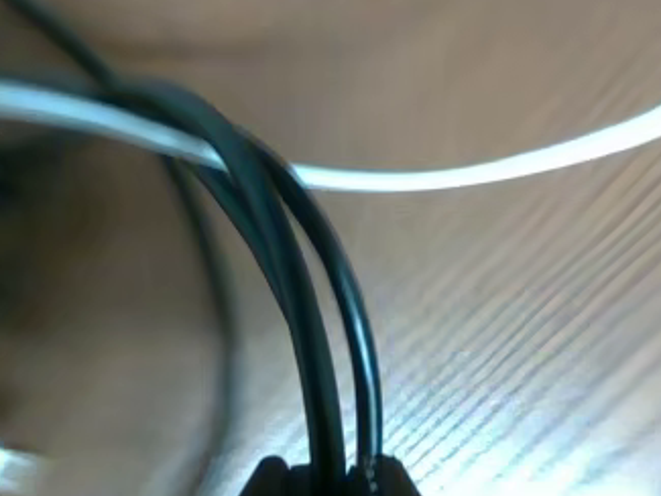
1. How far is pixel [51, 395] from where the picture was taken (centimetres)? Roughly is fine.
Its depth is about 18cm.
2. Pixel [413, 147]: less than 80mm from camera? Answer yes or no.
No.
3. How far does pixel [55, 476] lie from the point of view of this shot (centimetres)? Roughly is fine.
The camera is 18cm from pixel [55, 476].
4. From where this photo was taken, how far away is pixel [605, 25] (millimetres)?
Roughly 207mm.
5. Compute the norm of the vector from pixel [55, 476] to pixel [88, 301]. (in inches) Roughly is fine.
roughly 2in
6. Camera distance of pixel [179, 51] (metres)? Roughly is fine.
It's roughly 0.19m from the lens.
